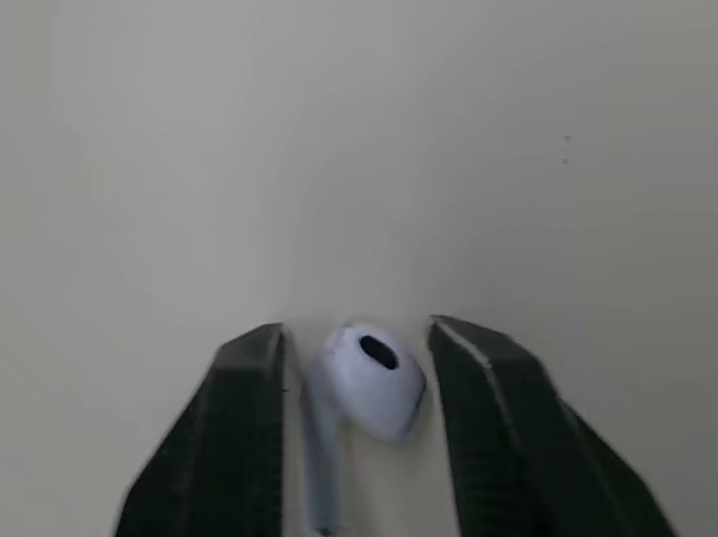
Out of the surface at 497,398 and the loose earbud located at 364,377, which is closer in? Answer: the surface at 497,398
Does the surface at 534,348 sit beyond the 5 centimeters mark from the camera? (yes/no) Answer: yes
Of the surface at 669,532 and the surface at 365,159, which one is farther from the camera? Answer: the surface at 365,159
